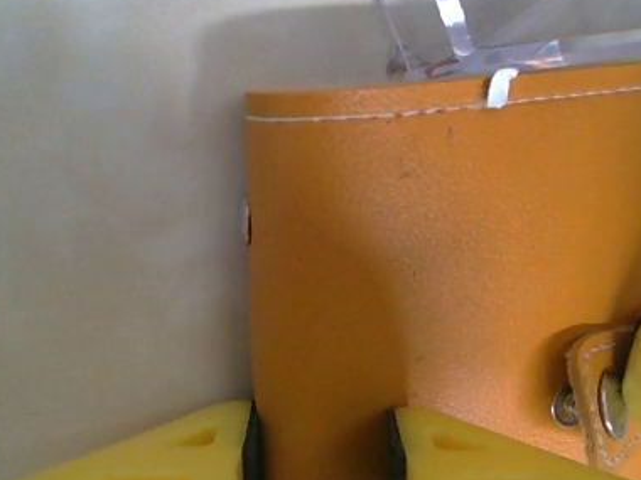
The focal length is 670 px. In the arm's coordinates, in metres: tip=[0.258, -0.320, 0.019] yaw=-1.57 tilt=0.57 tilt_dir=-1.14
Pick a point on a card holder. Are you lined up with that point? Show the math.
Card holder: pixel (469, 260)
Going straight down, the gripper lands at: (326, 437)
Error right in the picture ≈ 0.016 m
Error up in the picture ≈ 0.027 m
Picture right, in the arm's axes = (cos(yaw), sin(yaw)) = (cos(-1.57), sin(-1.57)) = (0.001, -1.000)
Picture up, in the arm's axes = (-sin(yaw), cos(yaw)) = (1.000, 0.001)
Move = error right × picture right + error up × picture up = 0.016 × (0.001, -1.000) + 0.027 × (1.000, 0.001) = (0.027, -0.016) m
Goal = tip + move = (0.258, -0.320) + (0.027, -0.016) = (0.285, -0.336) m
Distance to move = √(0.027² + (-0.016)²) = 0.031 m
Lined up (within 0.02 m)? 0.031 ≥ 0.02, so no
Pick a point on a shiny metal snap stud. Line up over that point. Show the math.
Shiny metal snap stud: pixel (613, 403)
Going straight down, the gripper lands at: (326, 437)
Error right in the picture ≈ 0.043 m
Error up in the picture ≈ 0.001 m
Picture right, in the arm's axes = (cos(yaw), sin(yaw)) = (cos(-1.57), sin(-1.57)) = (0.001, -1.000)
Picture up, in the arm's axes = (-sin(yaw), cos(yaw)) = (1.000, 0.001)
Move = error right × picture right + error up × picture up = 0.043 × (0.001, -1.000) + 0.001 × (1.000, 0.001) = (0.001, -0.043) m
Goal = tip + move = (0.258, -0.320) + (0.001, -0.043) = (0.259, -0.363) m
Distance to move = √(0.001² + (-0.043)²) = 0.043 m
Lined up before the move (within 0.02 m)? 0.043 ≥ 0.02, so no
